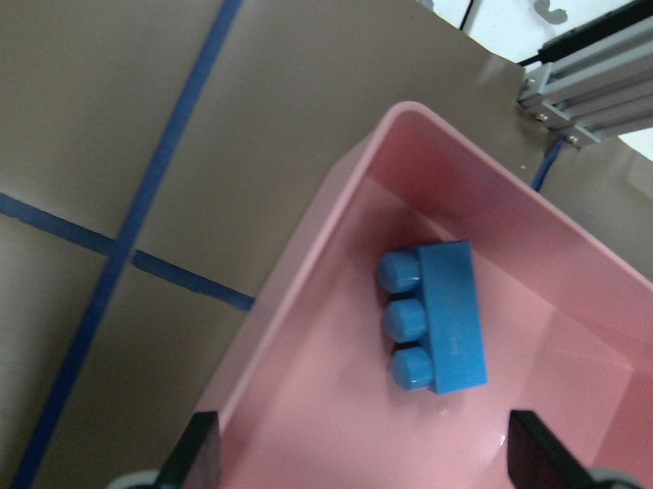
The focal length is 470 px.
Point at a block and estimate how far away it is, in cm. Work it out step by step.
Position in the image: (432, 318)
Opposite edges: (421, 247), (441, 393)
Span in the image = sqrt((441 - 421)^2 + (393 - 247)^2) = 147 px
Actual span: about 9.7 cm
Depth = focal length * actual span / span in the image = 470 * 9.7 / 147 = 31.0 cm
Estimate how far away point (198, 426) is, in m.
0.13
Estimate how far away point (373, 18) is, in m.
0.32
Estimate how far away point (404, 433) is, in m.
0.33
